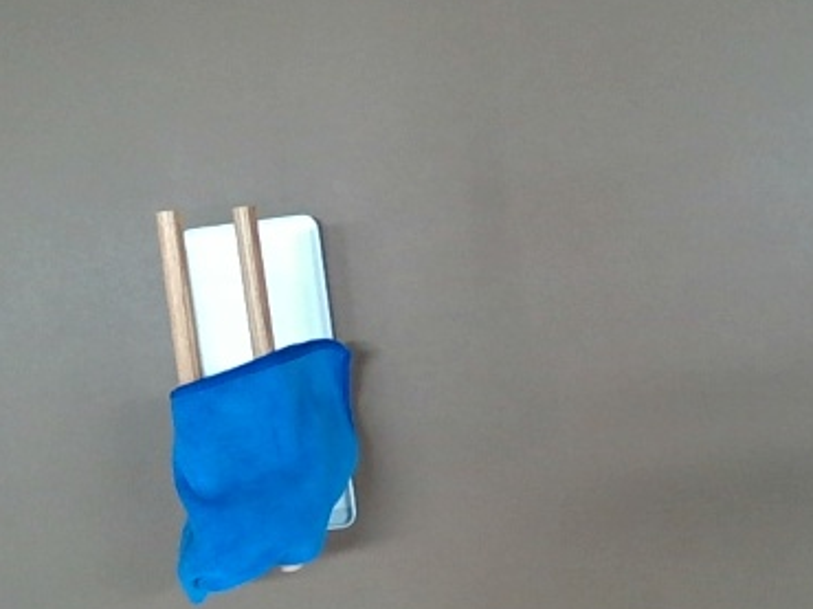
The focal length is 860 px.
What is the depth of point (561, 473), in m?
0.664
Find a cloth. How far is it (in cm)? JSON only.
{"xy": [264, 432], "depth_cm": 56.0}
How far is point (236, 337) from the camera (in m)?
0.655
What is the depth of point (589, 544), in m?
0.667
